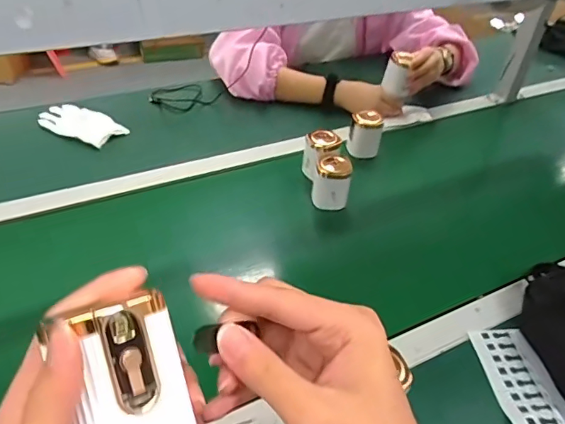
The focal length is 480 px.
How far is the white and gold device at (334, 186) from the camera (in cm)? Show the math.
Edges: (336, 155), (327, 210)
True size: about 9.2 cm
Size in the image = sqrt((336 - 327)^2 + (210 - 155)^2) = 56 px
Depth = focal length * true size / size in the image = 480 * 9.2 / 56 = 78.9 cm
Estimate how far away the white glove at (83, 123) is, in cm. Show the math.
Edges: (49, 107), (129, 134)
True size: about 15.9 cm
Size in the image = sqrt((129 - 49)^2 + (134 - 107)^2) = 84 px
Depth = focal length * true size / size in the image = 480 * 15.9 / 84 = 90.9 cm
